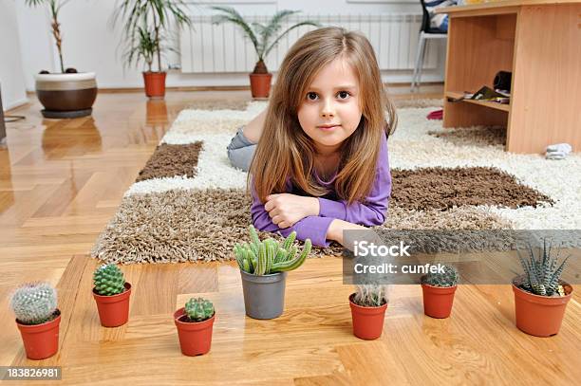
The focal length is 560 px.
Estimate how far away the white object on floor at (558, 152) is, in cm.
203.5
